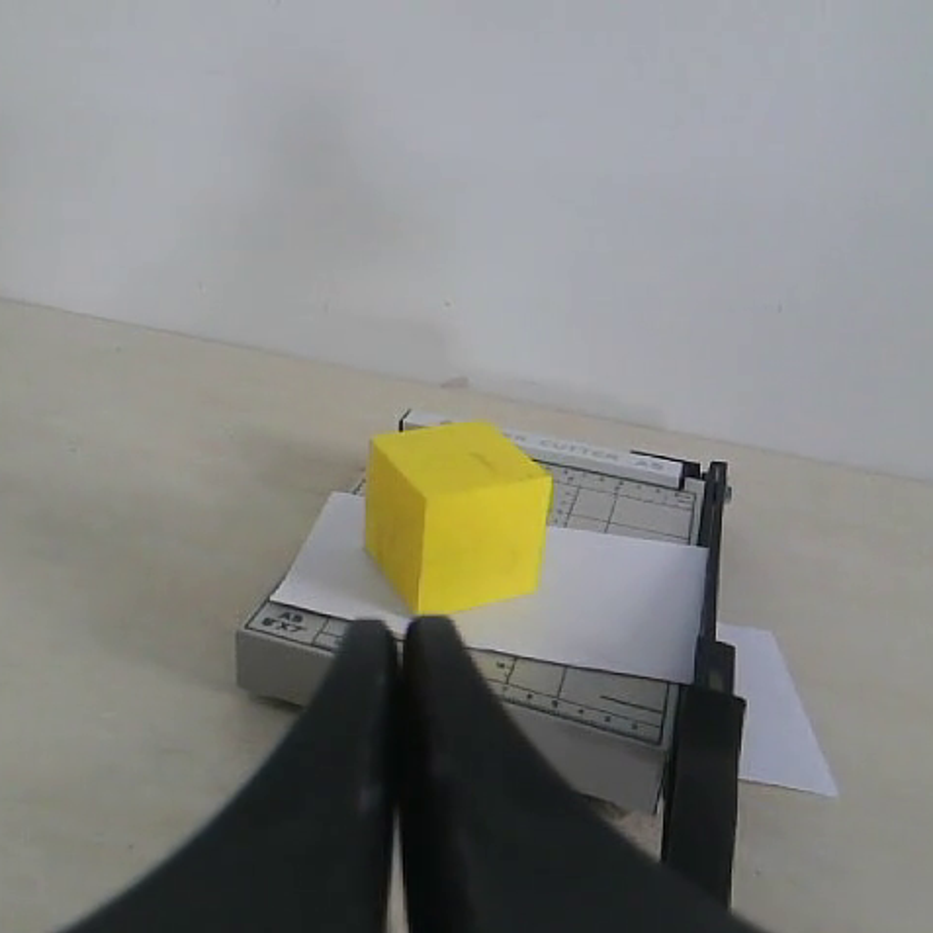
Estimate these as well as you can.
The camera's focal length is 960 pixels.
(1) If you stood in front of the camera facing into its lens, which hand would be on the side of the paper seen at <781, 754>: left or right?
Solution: Left
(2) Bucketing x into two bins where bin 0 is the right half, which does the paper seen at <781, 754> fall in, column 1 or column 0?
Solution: Column 0
